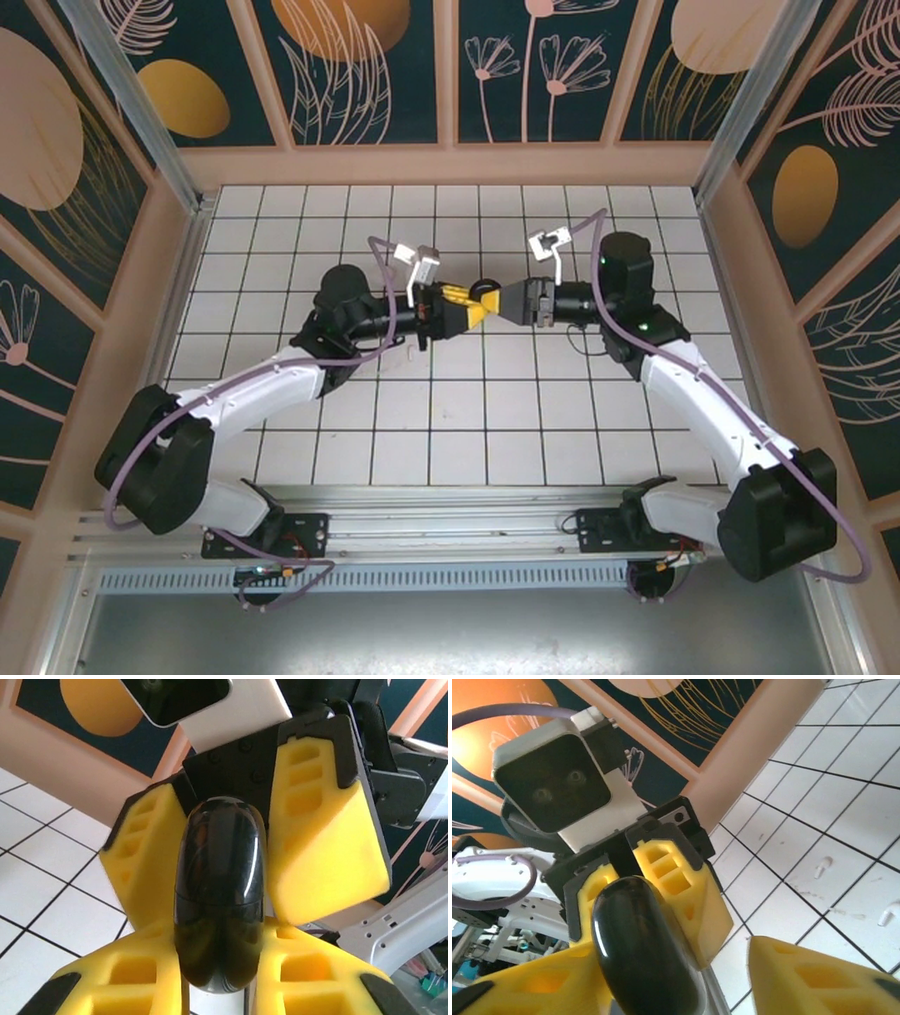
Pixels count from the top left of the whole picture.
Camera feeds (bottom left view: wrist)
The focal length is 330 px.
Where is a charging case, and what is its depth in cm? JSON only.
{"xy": [219, 899], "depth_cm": 6.4}
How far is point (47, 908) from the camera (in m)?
0.427
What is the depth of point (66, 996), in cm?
5.6
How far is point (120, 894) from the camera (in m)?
0.103
